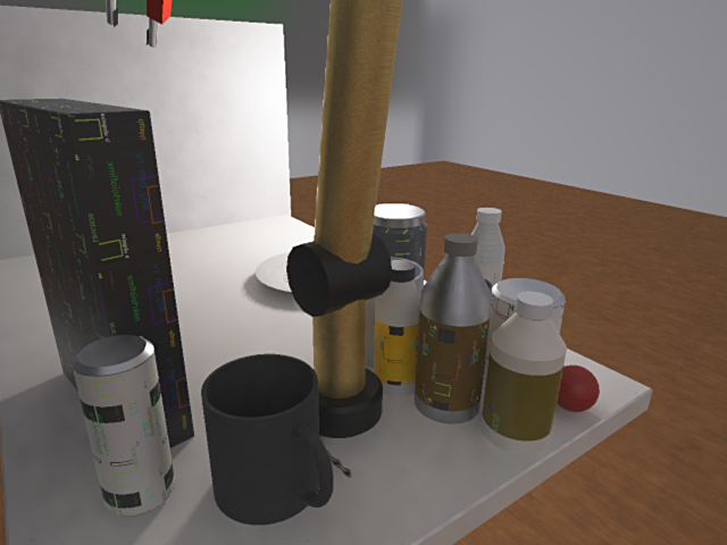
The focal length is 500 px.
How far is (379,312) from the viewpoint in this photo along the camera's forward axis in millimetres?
511

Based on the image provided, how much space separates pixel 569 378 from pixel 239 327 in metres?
0.413

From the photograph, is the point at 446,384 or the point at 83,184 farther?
the point at 446,384

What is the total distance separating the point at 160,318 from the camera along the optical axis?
41.7cm

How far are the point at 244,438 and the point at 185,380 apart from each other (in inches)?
4.92

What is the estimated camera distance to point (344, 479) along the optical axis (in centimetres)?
42.7

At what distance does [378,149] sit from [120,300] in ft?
0.756

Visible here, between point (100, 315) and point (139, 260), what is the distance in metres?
0.054

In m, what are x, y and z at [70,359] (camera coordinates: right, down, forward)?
(-0.303, 0.090, 0.521)

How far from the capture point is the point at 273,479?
0.369 metres

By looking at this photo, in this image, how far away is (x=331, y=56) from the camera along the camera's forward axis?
357 mm

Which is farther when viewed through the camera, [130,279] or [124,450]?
[130,279]

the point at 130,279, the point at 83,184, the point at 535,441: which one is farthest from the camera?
the point at 535,441

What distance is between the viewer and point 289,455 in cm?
36.8

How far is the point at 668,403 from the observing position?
1790mm

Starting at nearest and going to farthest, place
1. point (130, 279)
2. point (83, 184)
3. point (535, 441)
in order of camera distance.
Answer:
point (83, 184) < point (130, 279) < point (535, 441)

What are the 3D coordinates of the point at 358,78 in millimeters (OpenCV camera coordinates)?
(-4, -136, 353)

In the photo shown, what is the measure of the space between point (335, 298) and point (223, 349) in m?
0.266

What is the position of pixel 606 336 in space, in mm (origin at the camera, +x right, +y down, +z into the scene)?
(1079, 285, 2243)

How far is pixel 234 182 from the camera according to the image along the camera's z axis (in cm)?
111.2

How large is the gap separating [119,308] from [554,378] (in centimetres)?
36.2

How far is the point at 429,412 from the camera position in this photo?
0.501 m

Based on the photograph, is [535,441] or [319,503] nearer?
[319,503]
